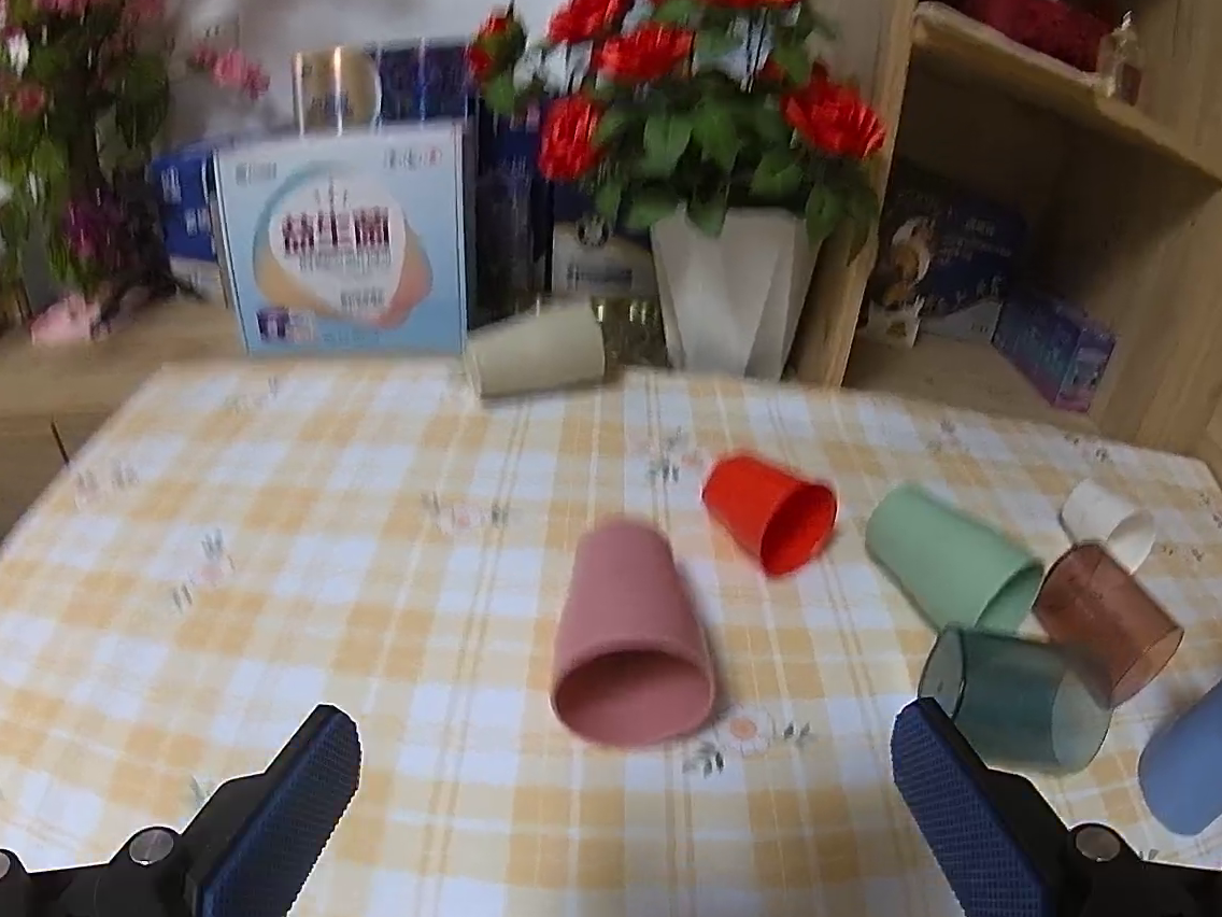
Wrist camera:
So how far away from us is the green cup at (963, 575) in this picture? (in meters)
Depth: 0.336 meters.
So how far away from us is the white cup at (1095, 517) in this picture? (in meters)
Depth: 0.414 meters.
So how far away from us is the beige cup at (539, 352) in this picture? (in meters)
Depth: 0.521 meters.
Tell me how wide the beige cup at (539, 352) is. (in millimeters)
It measures about 64 millimeters.
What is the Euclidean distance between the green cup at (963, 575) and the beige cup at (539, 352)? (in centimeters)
Looks like 35.8 centimeters.
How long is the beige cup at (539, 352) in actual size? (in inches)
That's around 4.4 inches.
